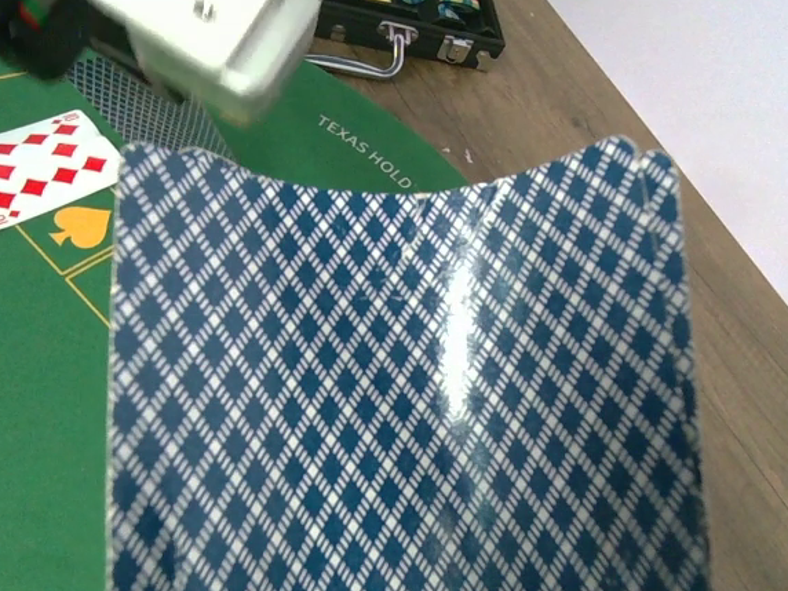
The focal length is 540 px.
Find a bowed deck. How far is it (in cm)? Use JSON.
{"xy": [389, 405], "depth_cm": 5.9}
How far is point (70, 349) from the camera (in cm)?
28.2
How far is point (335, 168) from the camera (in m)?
0.394
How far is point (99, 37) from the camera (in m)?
0.161
